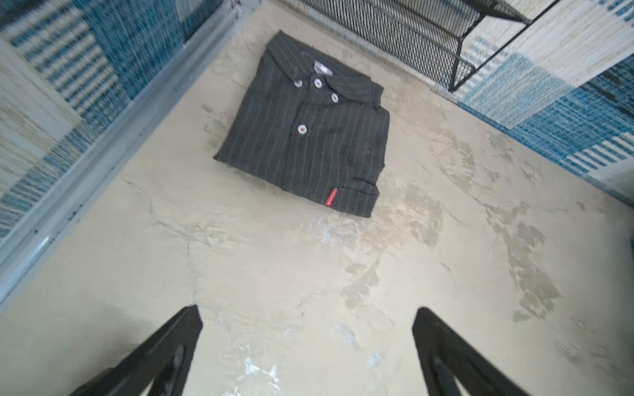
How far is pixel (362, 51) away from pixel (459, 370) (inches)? 19.5
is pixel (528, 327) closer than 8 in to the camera no
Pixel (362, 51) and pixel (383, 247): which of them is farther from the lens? pixel (362, 51)
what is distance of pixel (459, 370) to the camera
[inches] 2.8
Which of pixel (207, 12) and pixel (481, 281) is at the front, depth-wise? pixel (481, 281)
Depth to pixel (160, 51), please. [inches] 13.4
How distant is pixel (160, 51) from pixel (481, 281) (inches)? 23.7
